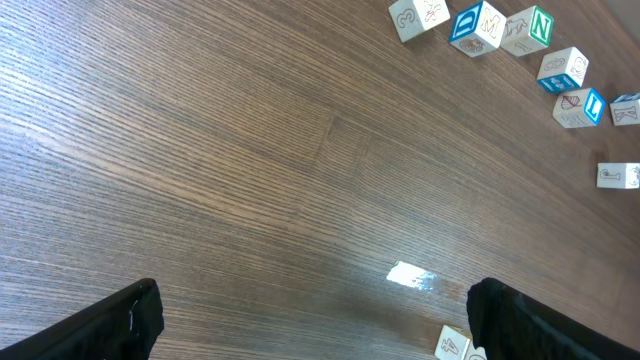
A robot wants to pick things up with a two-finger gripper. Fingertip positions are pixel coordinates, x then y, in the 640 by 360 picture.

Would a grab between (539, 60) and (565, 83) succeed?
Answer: Yes

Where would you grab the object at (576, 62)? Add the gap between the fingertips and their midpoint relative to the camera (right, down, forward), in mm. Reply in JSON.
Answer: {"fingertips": [[546, 49], [558, 97]], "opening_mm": 53, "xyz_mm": [246, -114, 342]}

